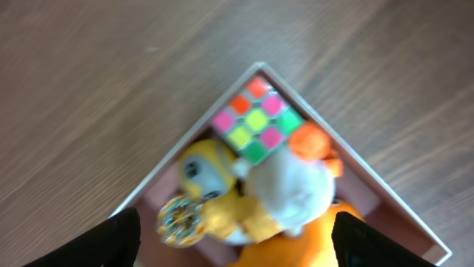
Q1. In the image, should the orange toy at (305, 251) move up or down to reach the colour cube at (257, 122)?
A1. up

Q2. If the gripper fingers can only open to 100 mm, is the colour cube at (257, 122) too wide to fit between them?
A2. no

